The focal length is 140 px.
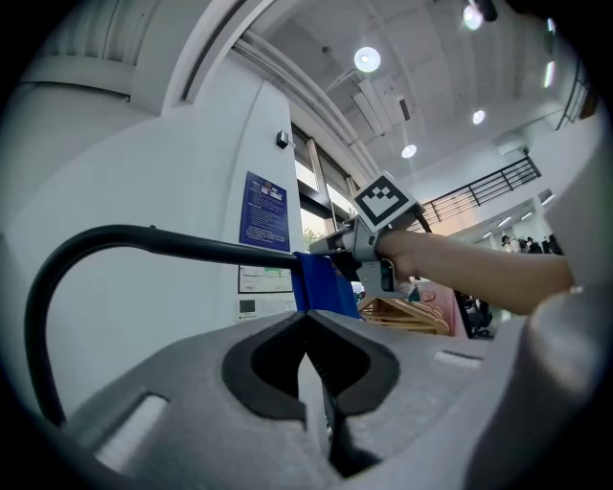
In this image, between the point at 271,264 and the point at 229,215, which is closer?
the point at 271,264

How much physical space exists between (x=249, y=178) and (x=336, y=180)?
115.41 inches

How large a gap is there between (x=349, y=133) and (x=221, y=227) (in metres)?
3.853

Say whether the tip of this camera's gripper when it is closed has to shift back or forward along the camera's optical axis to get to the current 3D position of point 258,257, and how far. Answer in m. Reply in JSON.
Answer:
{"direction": "forward", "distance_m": 0.070}

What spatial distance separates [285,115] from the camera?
1.479 meters

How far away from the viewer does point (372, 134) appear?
11.129 feet

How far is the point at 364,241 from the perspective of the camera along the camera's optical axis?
17.3 centimetres

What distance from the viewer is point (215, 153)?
641 millimetres

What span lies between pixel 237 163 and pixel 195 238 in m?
0.803

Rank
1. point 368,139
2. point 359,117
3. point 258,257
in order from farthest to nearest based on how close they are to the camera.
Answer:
1. point 368,139
2. point 359,117
3. point 258,257

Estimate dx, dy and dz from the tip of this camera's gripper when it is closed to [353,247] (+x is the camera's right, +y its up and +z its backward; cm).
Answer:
(5.3, 4.9, -7.3)

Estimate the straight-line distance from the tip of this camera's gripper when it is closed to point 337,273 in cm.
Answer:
16.0

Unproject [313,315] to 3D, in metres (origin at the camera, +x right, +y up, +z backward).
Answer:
(0.005, -0.052, -0.098)

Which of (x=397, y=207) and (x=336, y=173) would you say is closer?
(x=397, y=207)

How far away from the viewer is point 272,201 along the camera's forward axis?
831 mm

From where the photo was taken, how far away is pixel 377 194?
0.167 metres

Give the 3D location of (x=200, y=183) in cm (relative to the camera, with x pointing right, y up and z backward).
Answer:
(-48.9, 27.9, -54.7)

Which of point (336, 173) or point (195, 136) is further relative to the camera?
point (336, 173)

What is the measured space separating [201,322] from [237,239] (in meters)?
0.358

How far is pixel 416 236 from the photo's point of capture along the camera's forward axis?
0.155 m

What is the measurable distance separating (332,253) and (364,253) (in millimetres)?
60

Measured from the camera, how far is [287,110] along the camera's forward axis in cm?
159.9

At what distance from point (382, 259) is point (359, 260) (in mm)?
31

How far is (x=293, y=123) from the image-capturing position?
2.503m

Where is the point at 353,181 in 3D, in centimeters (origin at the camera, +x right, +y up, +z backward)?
(138.2, 185.6, -396.9)

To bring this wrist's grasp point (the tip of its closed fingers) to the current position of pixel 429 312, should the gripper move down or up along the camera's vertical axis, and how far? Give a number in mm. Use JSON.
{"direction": "down", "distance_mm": 182}

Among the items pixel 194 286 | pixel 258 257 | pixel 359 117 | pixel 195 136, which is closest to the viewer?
pixel 258 257
